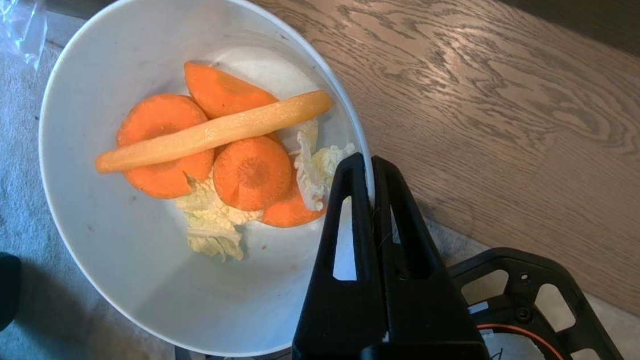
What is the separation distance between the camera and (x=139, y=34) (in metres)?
0.13

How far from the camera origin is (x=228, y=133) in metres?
0.13

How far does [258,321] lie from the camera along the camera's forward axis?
13.9cm

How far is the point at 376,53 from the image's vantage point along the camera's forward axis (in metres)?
0.72

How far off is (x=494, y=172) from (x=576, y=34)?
0.936 feet

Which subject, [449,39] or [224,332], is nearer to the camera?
[224,332]

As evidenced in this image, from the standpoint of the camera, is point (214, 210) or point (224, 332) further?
point (214, 210)

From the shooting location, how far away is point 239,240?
6.58 inches

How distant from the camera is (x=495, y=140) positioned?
705mm

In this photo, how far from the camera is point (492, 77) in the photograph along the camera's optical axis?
0.68m

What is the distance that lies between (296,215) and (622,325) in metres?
0.91

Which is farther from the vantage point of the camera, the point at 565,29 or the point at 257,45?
the point at 565,29

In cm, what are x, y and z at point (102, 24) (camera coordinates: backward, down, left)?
(-11.6, -4.9, 6.8)

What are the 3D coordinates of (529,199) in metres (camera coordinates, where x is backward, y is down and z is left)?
(-0.716, 0.041, -0.427)

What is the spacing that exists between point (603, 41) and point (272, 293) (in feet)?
2.53

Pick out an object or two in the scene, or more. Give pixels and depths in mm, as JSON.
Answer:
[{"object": "dish", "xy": [143, 257], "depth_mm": 153}]

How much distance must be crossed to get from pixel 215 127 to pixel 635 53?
79.9 centimetres

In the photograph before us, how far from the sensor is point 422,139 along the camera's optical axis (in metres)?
0.73
